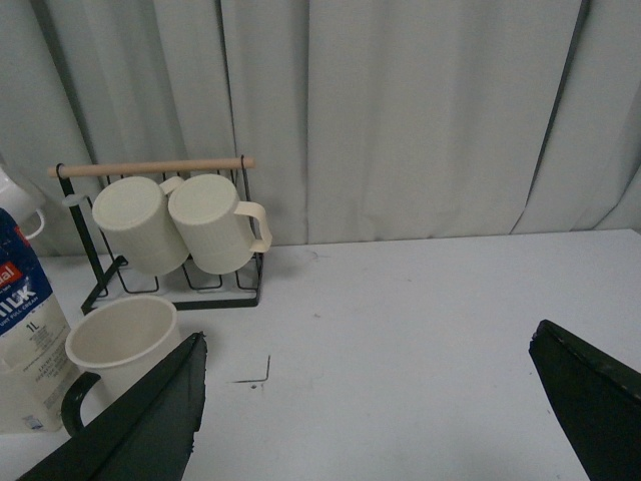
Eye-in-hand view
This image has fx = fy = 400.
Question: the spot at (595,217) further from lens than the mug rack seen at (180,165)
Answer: Yep.

